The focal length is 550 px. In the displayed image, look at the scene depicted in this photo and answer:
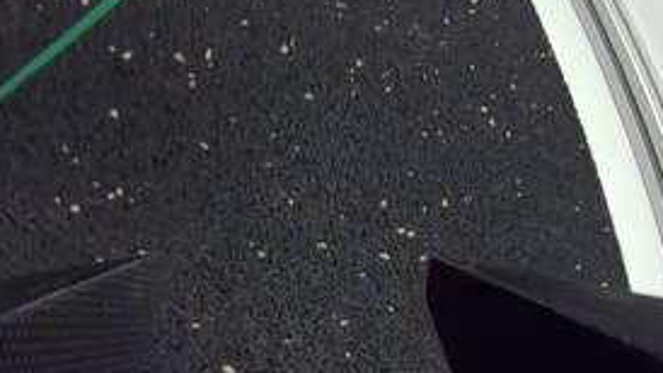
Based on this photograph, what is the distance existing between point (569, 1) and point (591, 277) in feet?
1.004

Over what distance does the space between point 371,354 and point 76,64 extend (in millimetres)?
234

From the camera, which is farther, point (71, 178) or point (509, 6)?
point (509, 6)

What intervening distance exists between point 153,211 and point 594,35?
1.481 feet

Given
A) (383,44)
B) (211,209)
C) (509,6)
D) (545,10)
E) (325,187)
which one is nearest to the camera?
(211,209)

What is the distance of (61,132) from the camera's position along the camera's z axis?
27.3cm

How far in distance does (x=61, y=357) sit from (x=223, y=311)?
20.7 centimetres

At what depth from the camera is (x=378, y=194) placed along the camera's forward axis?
329 mm

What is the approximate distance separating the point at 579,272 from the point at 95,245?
12.39 inches

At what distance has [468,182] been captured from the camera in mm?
357

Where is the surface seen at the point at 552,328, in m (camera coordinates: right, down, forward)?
(0.029, 0.019, 0.067)

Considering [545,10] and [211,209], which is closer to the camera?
[211,209]

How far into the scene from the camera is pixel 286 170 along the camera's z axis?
0.314 meters

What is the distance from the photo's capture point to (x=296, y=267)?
0.294 metres

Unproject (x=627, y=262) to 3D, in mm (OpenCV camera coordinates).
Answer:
(242, 68, 402)

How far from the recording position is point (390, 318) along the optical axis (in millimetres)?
303

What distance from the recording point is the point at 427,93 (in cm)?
37.3

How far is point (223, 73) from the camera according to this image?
1.059 feet

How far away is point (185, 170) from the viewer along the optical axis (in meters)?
0.292

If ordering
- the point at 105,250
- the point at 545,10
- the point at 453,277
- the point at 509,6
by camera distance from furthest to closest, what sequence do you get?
the point at 545,10, the point at 509,6, the point at 105,250, the point at 453,277

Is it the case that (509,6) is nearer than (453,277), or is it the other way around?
(453,277)

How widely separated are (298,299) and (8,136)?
0.180m

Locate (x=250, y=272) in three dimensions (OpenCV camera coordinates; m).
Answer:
(-0.042, 0.045, 0.285)
